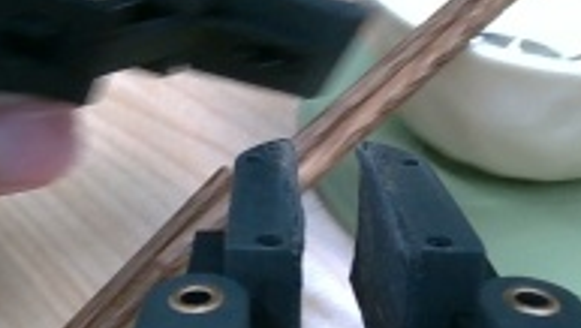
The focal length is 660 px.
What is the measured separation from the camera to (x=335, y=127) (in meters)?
0.13

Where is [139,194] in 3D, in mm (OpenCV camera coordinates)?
(-51, 10, 222)

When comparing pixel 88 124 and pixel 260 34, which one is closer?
pixel 260 34

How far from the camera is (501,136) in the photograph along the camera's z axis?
0.578 ft

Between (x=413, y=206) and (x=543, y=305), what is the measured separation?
0.81 inches

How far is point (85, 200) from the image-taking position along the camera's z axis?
22.1cm

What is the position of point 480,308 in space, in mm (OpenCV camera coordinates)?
(20, 15, 70)

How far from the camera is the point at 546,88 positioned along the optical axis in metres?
0.15

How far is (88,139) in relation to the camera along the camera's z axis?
0.24 m

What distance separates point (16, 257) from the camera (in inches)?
8.09

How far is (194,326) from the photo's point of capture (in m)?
0.07

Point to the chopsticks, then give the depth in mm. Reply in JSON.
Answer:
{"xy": [447, 28], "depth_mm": 152}

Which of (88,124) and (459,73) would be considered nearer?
(459,73)

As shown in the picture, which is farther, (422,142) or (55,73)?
(422,142)

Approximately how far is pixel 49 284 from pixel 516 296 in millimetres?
162

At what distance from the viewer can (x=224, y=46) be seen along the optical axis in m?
0.13

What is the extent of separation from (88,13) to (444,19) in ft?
0.29

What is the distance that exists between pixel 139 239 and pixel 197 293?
0.14 m
